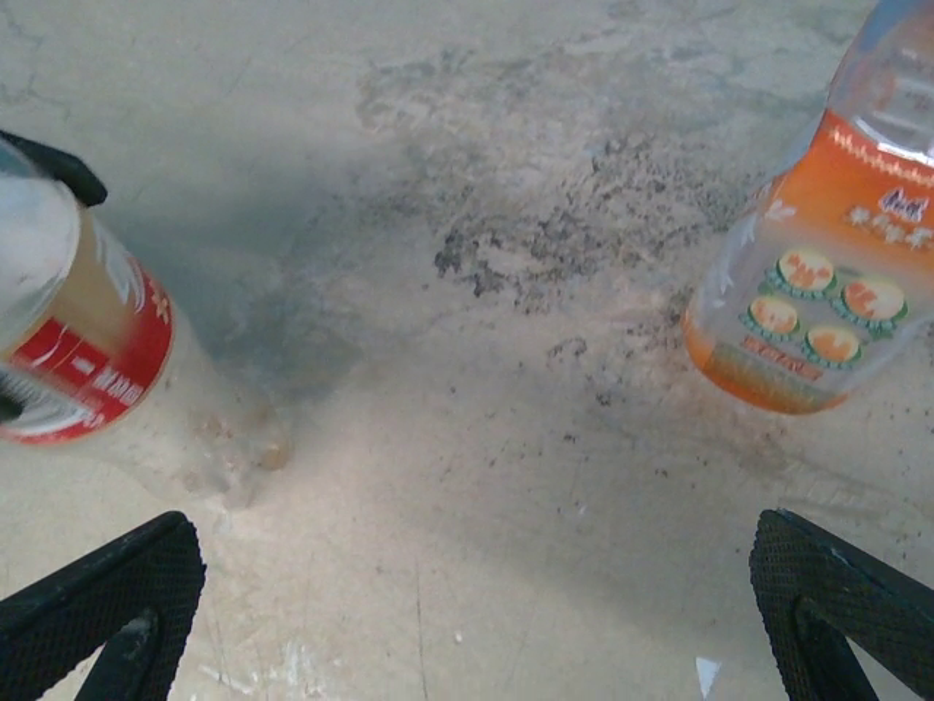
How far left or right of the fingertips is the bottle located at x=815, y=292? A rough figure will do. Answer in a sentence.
The left/right displacement of the bottle located at x=815, y=292 relative to the tool tip is 11 cm to the right.
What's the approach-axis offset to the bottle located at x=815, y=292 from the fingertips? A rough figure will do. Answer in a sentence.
The forward offset of the bottle located at x=815, y=292 from the gripper's fingertips along the approach axis is 10 cm.
